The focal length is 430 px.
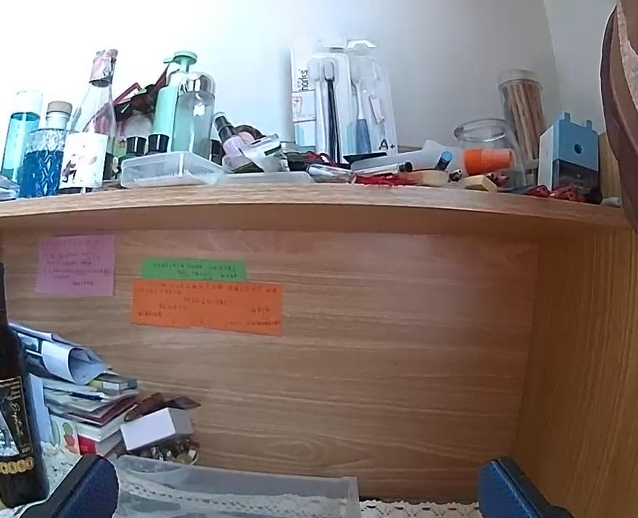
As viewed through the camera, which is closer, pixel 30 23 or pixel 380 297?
pixel 380 297

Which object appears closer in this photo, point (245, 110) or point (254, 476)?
point (254, 476)

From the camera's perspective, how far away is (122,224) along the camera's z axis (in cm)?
47.9

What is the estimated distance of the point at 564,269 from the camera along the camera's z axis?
1.360 feet

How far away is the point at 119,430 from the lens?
18.33 inches

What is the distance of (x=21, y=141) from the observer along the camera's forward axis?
0.45 m

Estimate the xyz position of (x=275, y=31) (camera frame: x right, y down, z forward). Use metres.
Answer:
(-0.056, -0.332, 0.559)

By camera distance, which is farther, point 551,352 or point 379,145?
point 379,145

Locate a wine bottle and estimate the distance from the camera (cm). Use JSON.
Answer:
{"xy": [5, 411], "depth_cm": 36.0}

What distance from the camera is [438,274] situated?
0.51 meters

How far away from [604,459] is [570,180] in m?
0.24

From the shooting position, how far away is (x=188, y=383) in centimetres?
53.4

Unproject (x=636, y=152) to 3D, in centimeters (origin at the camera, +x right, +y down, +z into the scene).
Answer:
(15.3, -6.1, 16.4)

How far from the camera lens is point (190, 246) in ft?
1.75

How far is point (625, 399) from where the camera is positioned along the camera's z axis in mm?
266

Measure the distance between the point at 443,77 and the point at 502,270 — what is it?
0.27 meters

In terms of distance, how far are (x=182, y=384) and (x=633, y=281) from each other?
20.80 inches

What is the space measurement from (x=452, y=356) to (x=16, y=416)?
0.52 metres
